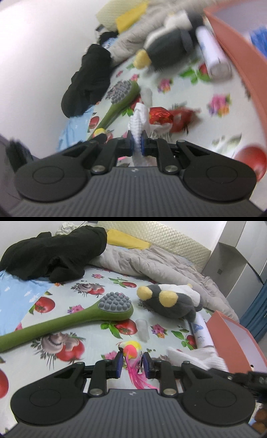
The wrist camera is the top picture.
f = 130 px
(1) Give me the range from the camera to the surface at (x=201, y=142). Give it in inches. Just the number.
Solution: 7.8
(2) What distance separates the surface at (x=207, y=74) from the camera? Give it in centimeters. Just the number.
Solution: 27.7
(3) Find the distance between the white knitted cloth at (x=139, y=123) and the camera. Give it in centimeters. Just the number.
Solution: 14.9
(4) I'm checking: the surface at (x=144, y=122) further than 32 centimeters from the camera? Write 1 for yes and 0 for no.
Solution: 0
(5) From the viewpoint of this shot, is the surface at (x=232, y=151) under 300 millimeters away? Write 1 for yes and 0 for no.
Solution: 1
